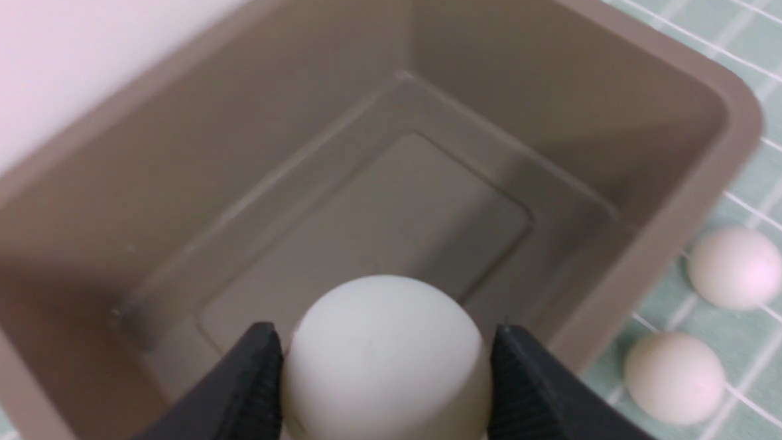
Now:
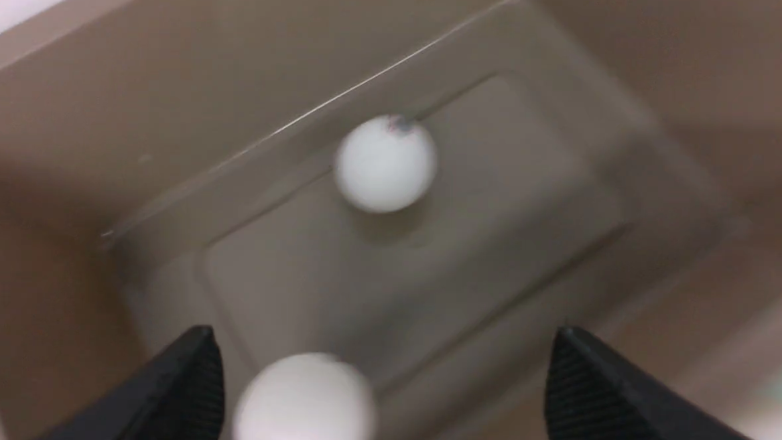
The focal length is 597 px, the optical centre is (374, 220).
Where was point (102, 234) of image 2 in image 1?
[112, 314]
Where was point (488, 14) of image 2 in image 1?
[392, 88]
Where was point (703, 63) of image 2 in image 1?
[552, 98]
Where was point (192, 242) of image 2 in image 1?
[188, 306]
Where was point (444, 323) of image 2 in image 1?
hidden
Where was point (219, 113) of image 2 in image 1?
[195, 198]
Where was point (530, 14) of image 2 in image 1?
[424, 83]
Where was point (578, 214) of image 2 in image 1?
[488, 224]
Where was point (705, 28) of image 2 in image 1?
[547, 73]
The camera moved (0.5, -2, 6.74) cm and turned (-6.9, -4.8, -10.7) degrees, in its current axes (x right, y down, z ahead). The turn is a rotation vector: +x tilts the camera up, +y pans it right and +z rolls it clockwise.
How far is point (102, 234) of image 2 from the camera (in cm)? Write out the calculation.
In image 1: (112, 314)
Lens distortion: small
With the camera's turn undone = (112, 314) rotated by (6.9, 4.8, 10.7) degrees = (165, 196)
Shift in x = 165 − 102 = 63 px
Pixels from centre = 165 − 374 = -209 px
Depth = (focal length × move right − pixels from centre × move ahead) ÷ shift = (597 × 0.5 − (-209) × 6.74) ÷ 63 = (298.5 − (-1408.66)) ÷ 63 = 1707.16 ÷ 63 = 27.1 cm
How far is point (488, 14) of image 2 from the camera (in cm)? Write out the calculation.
In image 1: (392, 88)
Lens distortion: small
With the camera's turn undone = (392, 88) rotated by (6.9, 4.8, 10.7) degrees = (476, 20)
Shift in x = 476 − 488 = -12 px
Pixels from centre = 476 − 374 = 102 px
Depth = (focal length × move right − pixels from centre × move ahead) ÷ shift = (597 × 0.5 − 102 × 6.74) ÷ (-12) = (298.5 − 687.48) ÷ (-12) = -388.98 ÷ (-12) = 32.4 cm
